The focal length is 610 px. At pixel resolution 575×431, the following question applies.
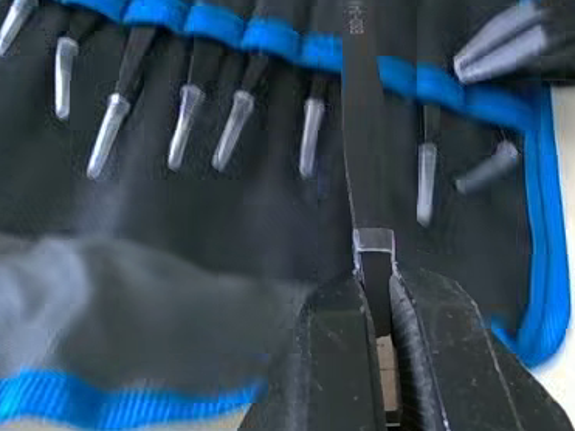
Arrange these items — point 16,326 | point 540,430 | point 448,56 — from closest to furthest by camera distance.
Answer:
point 540,430, point 16,326, point 448,56

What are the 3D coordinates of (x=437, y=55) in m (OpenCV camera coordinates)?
(0.050, -0.053, 0.202)

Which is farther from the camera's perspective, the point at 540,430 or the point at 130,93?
the point at 130,93

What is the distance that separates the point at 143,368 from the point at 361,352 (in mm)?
89

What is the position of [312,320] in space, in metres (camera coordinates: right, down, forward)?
(0.003, 0.013, 0.075)

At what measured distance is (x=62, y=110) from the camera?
170mm

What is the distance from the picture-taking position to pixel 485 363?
6.7 centimetres

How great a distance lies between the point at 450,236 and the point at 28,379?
4.60 inches

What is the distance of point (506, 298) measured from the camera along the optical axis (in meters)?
0.17

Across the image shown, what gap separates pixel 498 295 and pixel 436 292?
10.1 centimetres

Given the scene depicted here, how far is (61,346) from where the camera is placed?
141 mm

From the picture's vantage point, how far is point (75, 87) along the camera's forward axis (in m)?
0.17

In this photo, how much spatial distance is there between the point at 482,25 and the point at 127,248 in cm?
14.4

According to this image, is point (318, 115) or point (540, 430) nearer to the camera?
point (540, 430)

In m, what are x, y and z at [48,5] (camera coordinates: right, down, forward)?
(-0.070, -0.062, 0.184)

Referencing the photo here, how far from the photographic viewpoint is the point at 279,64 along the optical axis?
0.19 meters

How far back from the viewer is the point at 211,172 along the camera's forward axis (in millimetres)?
172

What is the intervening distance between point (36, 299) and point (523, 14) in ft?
0.53

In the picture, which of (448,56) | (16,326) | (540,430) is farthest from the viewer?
(448,56)

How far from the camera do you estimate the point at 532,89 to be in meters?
0.20

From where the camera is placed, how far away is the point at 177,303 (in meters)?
0.15

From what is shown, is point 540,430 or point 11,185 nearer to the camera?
point 540,430
